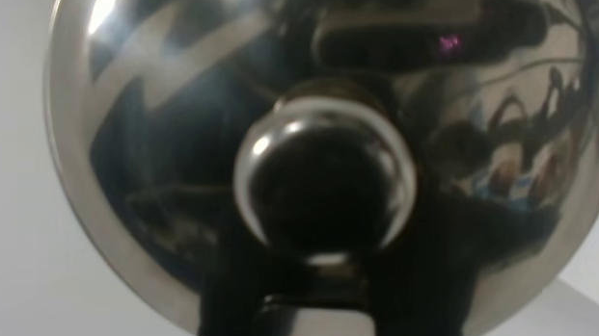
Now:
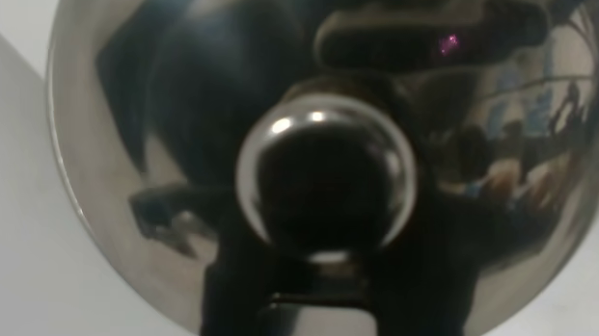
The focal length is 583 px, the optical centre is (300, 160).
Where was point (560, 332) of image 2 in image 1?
out of view
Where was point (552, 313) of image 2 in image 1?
out of view
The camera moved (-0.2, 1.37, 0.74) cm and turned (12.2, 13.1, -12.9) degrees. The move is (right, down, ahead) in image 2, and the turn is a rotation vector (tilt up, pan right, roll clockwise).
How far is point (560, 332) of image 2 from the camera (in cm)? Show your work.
Match in image 1: out of view, so can't triangulate
Depth by eye: about 27.3 cm
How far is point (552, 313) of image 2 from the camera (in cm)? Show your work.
Match in image 1: out of view, so can't triangulate
Depth by eye: about 26.8 cm
